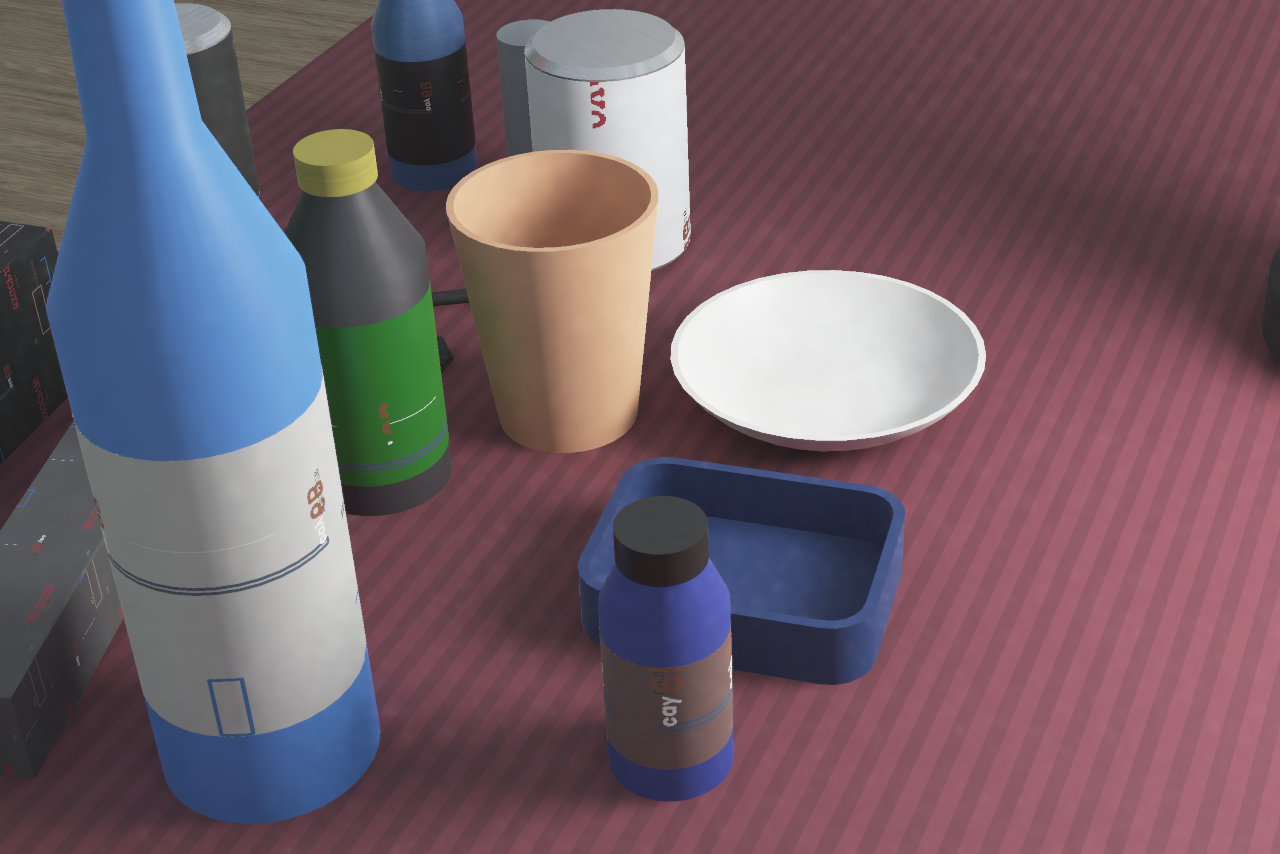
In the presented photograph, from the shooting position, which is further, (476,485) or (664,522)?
(476,485)

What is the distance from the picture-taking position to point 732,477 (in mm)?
759

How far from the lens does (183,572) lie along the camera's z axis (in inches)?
23.22

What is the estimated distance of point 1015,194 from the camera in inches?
38.83

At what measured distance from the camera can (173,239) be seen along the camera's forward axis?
54.0 centimetres

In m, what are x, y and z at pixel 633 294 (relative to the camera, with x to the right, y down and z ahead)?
(-0.003, -0.053, 0.782)

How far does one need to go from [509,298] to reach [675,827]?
0.758ft

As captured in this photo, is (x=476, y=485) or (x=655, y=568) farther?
(x=476, y=485)

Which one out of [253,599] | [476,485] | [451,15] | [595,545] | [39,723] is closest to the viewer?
[253,599]

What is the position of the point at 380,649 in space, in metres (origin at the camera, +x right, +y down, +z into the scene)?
(-0.096, 0.082, 0.721)

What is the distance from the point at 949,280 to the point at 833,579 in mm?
233

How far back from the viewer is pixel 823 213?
97.9 centimetres

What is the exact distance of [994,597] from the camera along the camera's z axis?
73.1 cm

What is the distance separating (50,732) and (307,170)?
221mm

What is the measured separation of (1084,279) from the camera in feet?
3.00

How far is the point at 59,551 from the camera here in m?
0.71

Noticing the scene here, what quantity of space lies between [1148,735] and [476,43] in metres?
0.66

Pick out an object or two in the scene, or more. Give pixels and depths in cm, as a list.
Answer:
- bowl [828, 359]: 86.1 cm
- bottle [666, 653]: 61.4 cm
